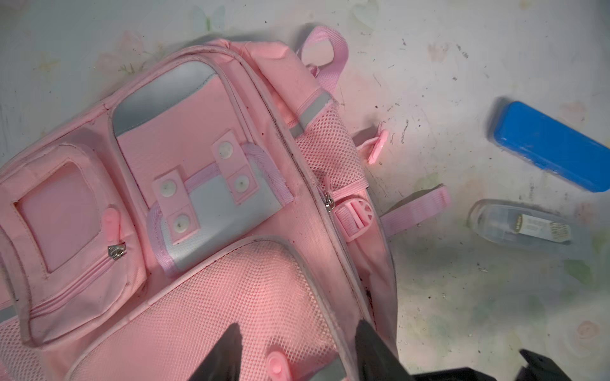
If the table print peeling is dragged toward the grey reflective strip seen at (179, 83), which side of the table print peeling leads, left or right? -> left
The table print peeling would end up on which side, left or right, if the picture were turned through 360°? -> right
Would the grey reflective strip mostly fit inside a crop of the image's right half? -> no
If the photo were read like a map with north at the top, which of the table print peeling or the grey reflective strip would be further north? -> the grey reflective strip
Trimming one side off the image so that the part of the blue case seen at (541, 147) is cut out, which side goes, the right or left? -> right
